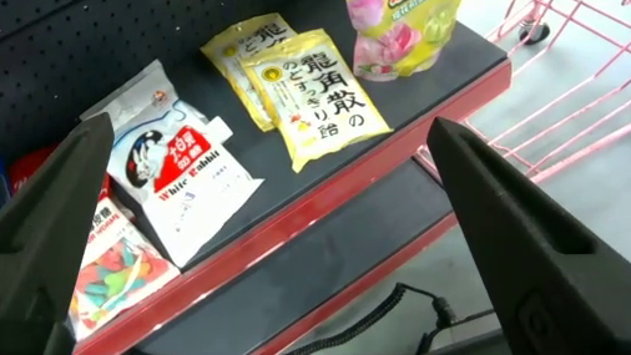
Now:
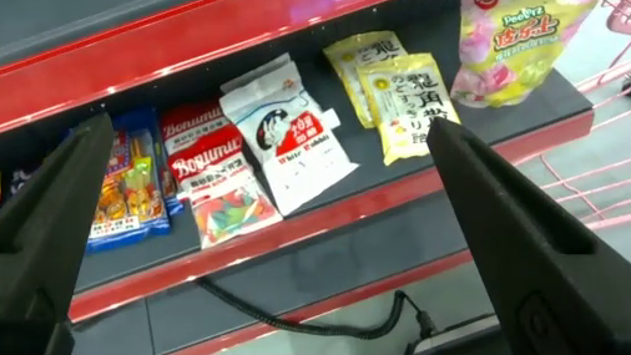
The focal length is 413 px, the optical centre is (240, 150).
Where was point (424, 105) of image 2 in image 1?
[326, 89]
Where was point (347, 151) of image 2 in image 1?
[245, 166]
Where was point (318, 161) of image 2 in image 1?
[211, 186]
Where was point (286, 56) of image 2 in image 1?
[156, 64]
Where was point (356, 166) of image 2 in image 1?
[260, 182]
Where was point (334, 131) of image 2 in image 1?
[225, 144]
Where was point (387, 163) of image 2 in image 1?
[297, 170]
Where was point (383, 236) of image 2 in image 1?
[324, 245]
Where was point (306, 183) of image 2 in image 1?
[200, 219]
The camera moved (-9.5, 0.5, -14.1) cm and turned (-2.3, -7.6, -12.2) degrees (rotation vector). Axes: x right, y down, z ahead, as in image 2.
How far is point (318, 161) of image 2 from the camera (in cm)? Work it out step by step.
Same point in image 1: (211, 186)
Lens distortion: small
Without the rotation = (211, 186) rotated by (2.3, 7.6, 12.2) degrees = (260, 168)
Shift in x = 260 - 318 = -58 px
Pixels from centre = 260 - 240 = 20 px
Depth = (focal length * move right - pixels from centre * move ahead) / shift = (413 * (-9.5) - 20 * (-14.1)) / (-58) = (-3923.5 - (-282)) / (-58) = -3641.5 / (-58) = 62.8 cm
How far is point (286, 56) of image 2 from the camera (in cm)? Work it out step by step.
Same point in image 1: (156, 64)
Lens distortion: small
Without the rotation = (156, 64) rotated by (2.3, 7.6, 12.2) degrees = (233, 38)
Shift in x = 233 - 286 = -53 px
Pixels from centre = 233 - 240 = -7 px
Depth = (focal length * move right - pixels from centre * move ahead) / shift = (413 * (-9.5) - (-7) * (-14.1)) / (-53) = (-3923.5 - 98.7) / (-53) = -4022.2 / (-53) = 75.9 cm
